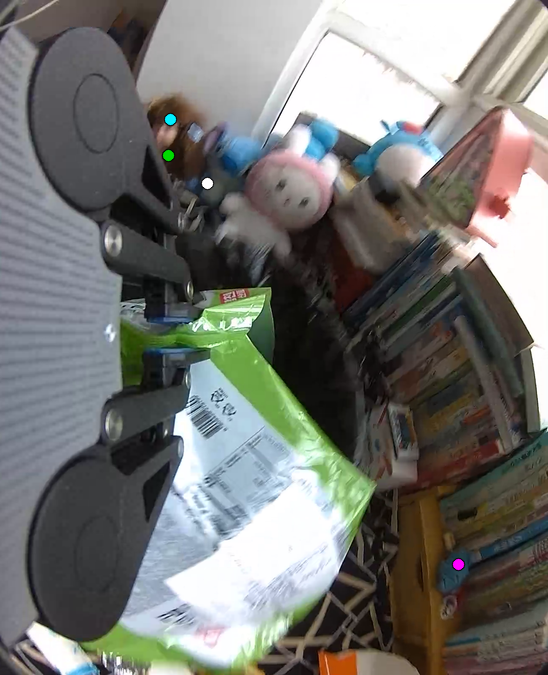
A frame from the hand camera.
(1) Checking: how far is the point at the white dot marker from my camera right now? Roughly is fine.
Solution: about 652 millimetres
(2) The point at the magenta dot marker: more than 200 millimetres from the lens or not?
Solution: yes
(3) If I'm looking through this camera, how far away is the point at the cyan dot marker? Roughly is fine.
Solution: about 527 millimetres
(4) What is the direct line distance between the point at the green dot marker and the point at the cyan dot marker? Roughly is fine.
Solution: about 88 millimetres
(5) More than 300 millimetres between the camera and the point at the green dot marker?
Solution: yes
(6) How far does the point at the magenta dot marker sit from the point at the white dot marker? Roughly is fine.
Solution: about 859 millimetres
